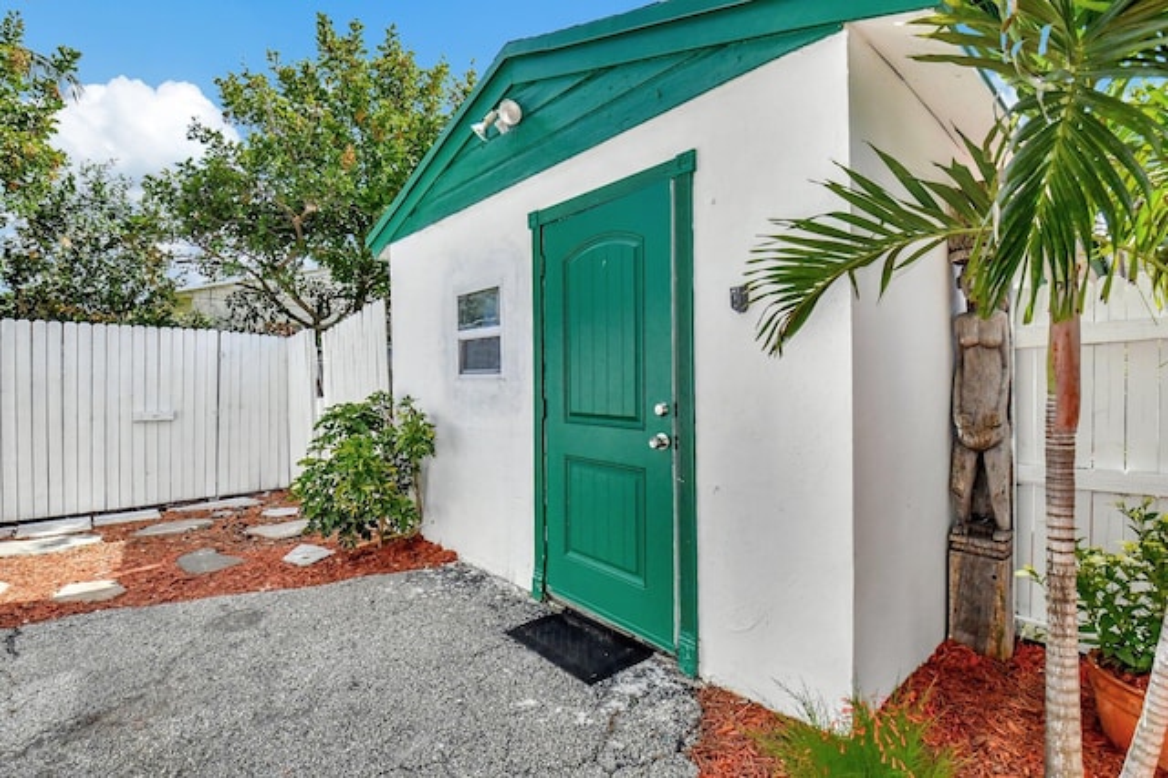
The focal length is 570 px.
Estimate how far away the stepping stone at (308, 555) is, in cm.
442.6
